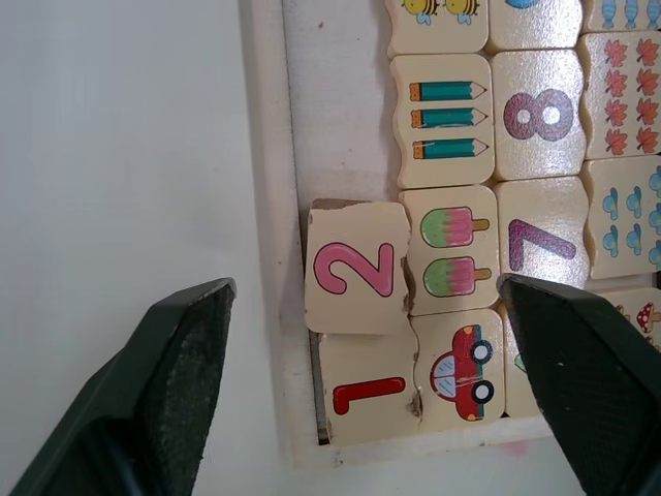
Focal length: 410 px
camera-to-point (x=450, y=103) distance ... 11 cm
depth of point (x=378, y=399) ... 11 cm
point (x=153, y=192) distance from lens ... 11 cm
